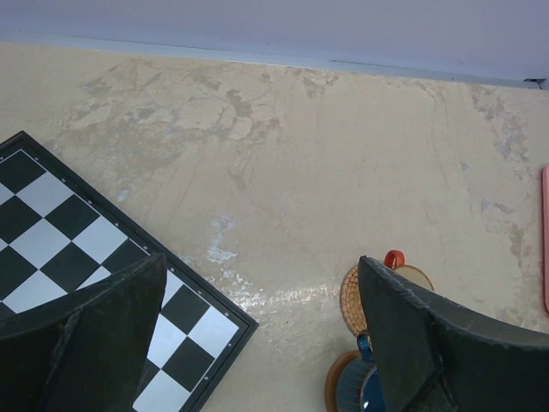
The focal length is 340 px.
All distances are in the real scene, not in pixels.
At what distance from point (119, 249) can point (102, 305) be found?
0.26 metres

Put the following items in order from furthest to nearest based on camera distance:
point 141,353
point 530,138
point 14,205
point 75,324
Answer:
point 530,138 > point 14,205 > point 141,353 > point 75,324

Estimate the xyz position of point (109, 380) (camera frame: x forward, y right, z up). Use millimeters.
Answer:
(96, -50, -50)

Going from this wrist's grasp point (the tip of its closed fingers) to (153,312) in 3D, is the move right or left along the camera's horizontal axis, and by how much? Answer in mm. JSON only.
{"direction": "left", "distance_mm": 41}

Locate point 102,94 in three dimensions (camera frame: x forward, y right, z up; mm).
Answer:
(405, -217, 139)

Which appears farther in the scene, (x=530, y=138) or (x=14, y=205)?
(x=530, y=138)

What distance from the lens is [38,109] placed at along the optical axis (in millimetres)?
375

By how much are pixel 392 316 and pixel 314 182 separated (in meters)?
0.35

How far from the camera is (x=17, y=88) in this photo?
37.6 centimetres

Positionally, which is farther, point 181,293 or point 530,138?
point 530,138

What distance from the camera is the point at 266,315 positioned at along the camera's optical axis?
0.37 m

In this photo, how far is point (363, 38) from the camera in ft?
1.77

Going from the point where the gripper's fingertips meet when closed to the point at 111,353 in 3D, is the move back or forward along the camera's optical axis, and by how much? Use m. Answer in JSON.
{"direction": "back", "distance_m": 0.051}

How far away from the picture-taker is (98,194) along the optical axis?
34.0 cm

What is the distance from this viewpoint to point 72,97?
0.39 m

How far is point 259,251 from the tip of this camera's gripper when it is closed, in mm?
245

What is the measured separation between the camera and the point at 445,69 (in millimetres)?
636

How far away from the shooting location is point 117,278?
0.11 meters

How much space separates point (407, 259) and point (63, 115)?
1.510ft

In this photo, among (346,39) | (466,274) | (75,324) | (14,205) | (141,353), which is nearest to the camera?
(75,324)

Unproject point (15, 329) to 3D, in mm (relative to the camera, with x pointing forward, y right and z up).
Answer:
(70, -56, -25)

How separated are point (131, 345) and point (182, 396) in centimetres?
22.7

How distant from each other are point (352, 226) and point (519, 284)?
0.921ft

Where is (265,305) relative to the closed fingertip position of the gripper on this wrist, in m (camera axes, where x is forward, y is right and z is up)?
(0.223, -0.008, -0.083)

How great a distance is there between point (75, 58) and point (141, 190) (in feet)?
0.65

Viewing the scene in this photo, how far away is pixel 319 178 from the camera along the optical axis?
0.46 m
